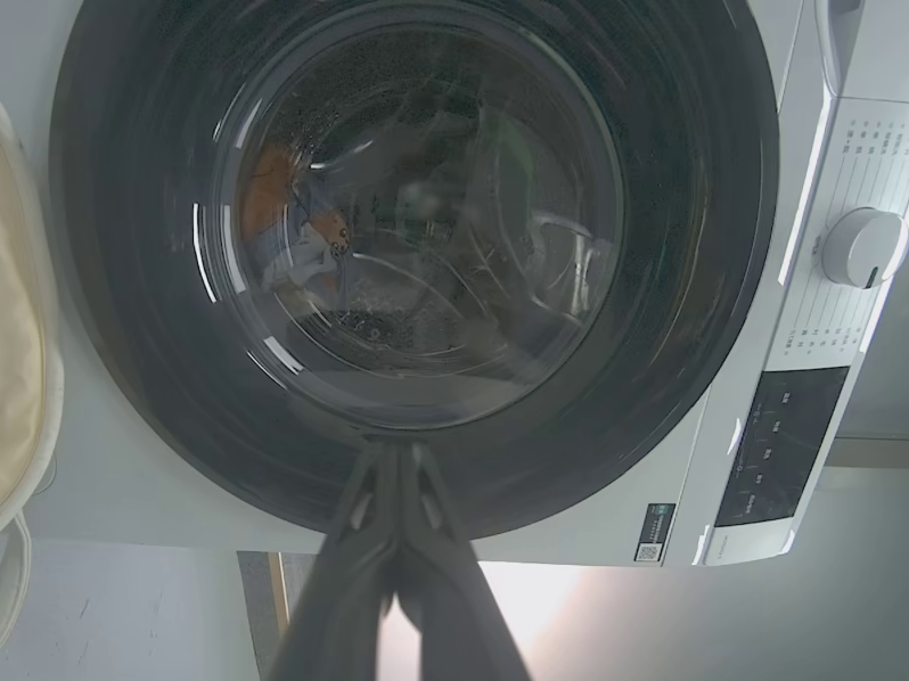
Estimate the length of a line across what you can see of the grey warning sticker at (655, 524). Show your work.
Real size ~ 5.6 cm
Edge pixels: (647, 562), (661, 503)
Size in the image = sqrt((661 - 647)**2 + (562 - 503)**2) = 61 px
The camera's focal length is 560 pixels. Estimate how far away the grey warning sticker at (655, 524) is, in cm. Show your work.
Depth = focal length * real size / size in the image = 560 * 5.6 / 61 = 51.4 cm
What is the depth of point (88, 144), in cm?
36.1
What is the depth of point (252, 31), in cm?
36.8
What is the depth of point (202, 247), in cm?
42.4
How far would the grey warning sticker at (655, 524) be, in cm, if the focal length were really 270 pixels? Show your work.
Depth = focal length * real size / size in the image = 270 * 5.6 / 61 = 24.8 cm
